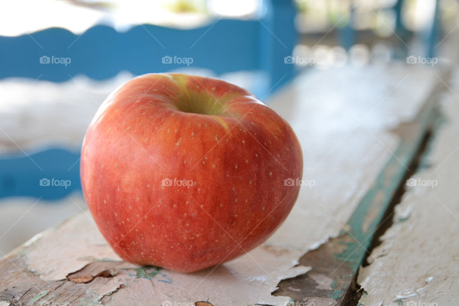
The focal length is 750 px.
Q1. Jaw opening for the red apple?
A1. 0.079 m.

